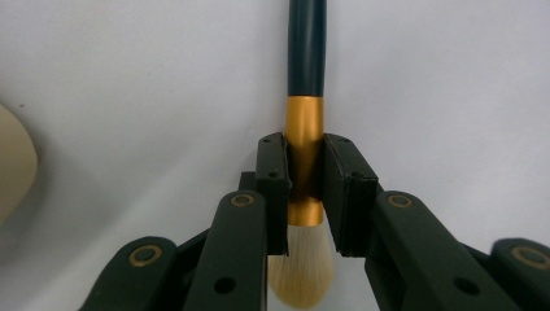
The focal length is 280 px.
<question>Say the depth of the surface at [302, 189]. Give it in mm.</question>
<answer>About 89 millimeters.</answer>
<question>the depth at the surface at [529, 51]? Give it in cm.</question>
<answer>I'd estimate 12.1 centimeters.</answer>
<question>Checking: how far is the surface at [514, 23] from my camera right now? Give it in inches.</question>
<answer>It's roughly 4.6 inches from the lens.</answer>
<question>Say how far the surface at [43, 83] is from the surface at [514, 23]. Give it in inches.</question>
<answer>That's roughly 7.3 inches.</answer>
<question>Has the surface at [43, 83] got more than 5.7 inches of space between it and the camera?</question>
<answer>no</answer>
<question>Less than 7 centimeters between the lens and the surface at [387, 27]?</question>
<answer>no</answer>
